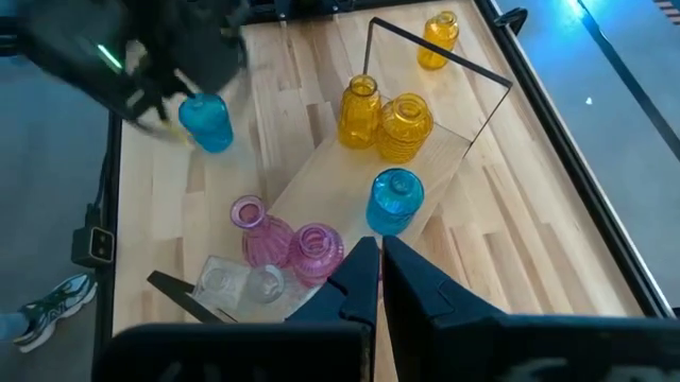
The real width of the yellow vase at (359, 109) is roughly 52 mm.
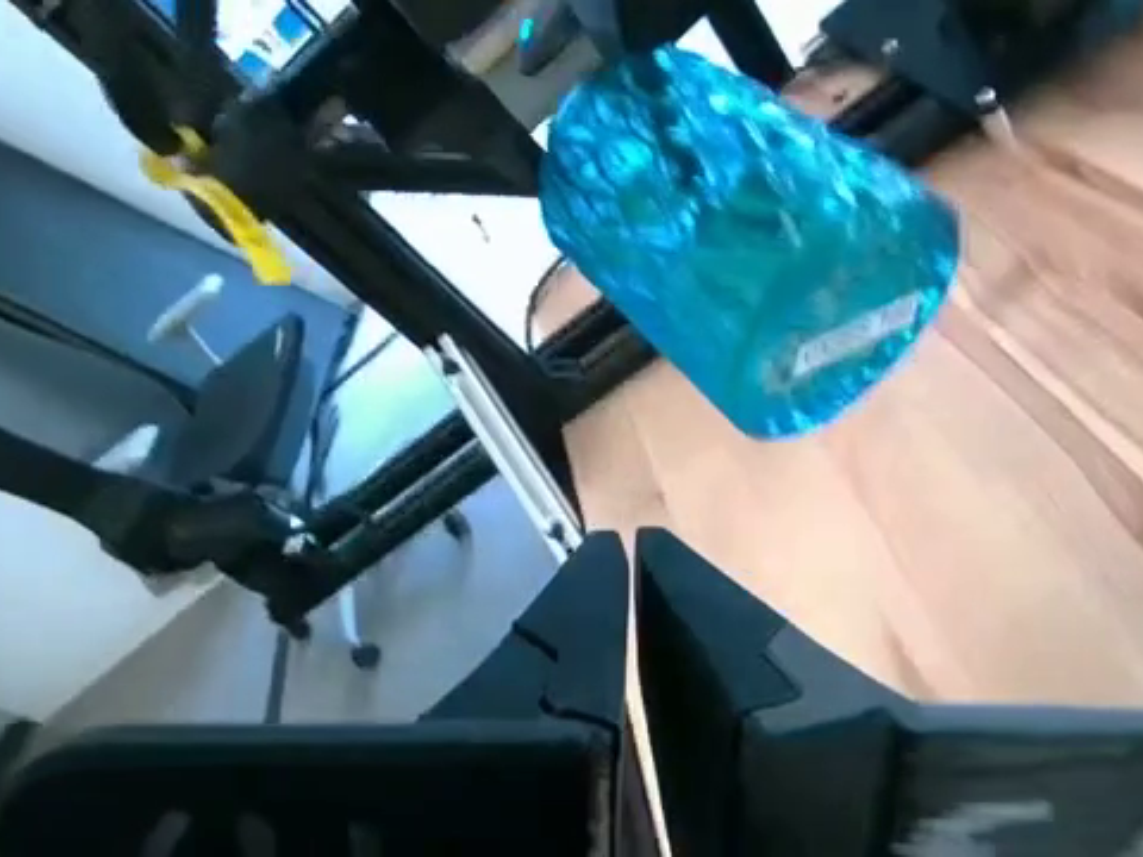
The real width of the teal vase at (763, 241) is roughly 60 mm.
